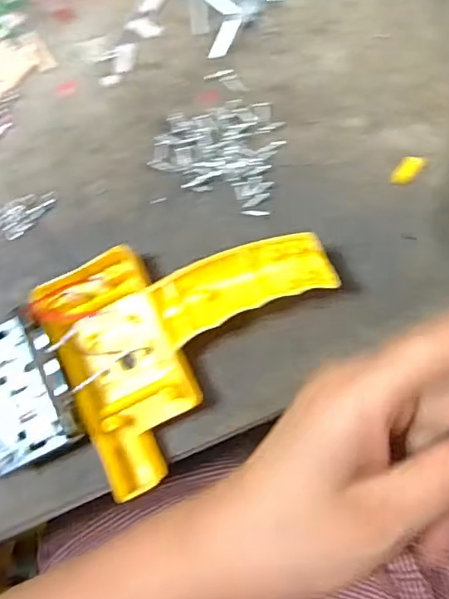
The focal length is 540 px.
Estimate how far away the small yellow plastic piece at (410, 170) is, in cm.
33.6
